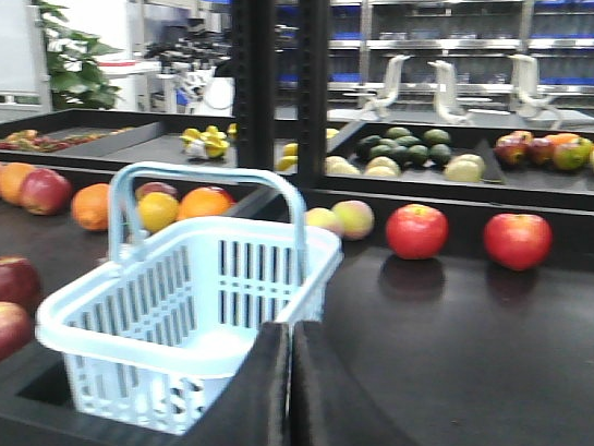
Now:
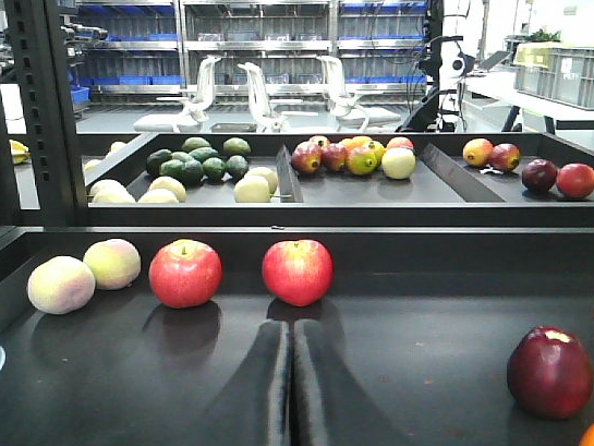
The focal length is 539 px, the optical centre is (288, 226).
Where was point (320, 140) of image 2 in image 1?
[524, 134]
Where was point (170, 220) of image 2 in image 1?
[395, 190]
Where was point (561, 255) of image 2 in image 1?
out of view
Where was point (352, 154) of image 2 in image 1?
[559, 149]
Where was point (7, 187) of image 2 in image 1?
[268, 154]
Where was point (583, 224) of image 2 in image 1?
out of view
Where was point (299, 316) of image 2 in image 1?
[516, 279]
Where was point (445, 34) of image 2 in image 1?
out of view
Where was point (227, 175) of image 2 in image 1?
[429, 161]
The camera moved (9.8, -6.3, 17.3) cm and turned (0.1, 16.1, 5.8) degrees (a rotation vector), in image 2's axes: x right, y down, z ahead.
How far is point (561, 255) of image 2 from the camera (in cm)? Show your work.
In image 1: out of view, so can't triangulate
Depth ~ 83.9 cm
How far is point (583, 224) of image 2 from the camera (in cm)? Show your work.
In image 1: out of view, so can't triangulate
Depth ~ 93.5 cm
